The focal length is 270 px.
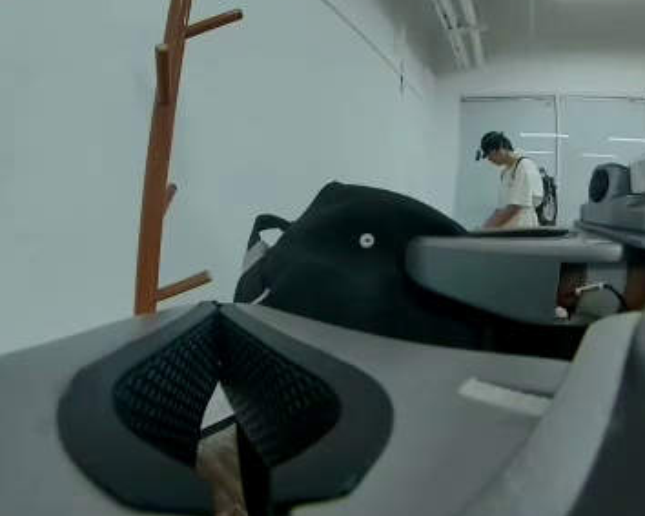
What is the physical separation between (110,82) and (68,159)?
0.216 m

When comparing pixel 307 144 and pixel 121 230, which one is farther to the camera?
pixel 307 144

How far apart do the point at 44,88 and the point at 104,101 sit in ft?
0.478

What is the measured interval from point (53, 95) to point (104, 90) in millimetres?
124

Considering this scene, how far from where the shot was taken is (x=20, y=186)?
33.0 cm

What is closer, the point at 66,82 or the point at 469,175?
the point at 66,82

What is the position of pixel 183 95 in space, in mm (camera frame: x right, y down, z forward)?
(-355, -429, 580)

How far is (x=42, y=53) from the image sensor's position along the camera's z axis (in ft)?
0.843

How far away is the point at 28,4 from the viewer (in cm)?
17.6

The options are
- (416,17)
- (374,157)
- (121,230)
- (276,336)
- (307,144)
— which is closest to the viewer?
(276,336)

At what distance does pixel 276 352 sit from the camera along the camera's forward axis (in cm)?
8.2

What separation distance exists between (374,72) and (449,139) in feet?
5.701

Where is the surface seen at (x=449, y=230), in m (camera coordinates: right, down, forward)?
(0.068, -0.012, 0.154)

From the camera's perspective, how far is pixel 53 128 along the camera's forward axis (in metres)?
0.345

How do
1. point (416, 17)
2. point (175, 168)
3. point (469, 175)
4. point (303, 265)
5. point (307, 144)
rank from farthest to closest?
point (469, 175) → point (416, 17) → point (307, 144) → point (175, 168) → point (303, 265)

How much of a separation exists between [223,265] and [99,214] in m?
0.444

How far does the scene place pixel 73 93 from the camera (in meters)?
0.351

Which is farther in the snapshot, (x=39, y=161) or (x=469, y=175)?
(x=469, y=175)

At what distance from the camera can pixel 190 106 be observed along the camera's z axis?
61.0cm

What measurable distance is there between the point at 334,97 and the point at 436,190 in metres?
2.208

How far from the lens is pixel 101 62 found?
0.372 m

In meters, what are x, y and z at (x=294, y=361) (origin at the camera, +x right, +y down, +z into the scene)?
(-0.006, 0.028, 0.077)

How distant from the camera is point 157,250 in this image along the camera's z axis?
31.9cm
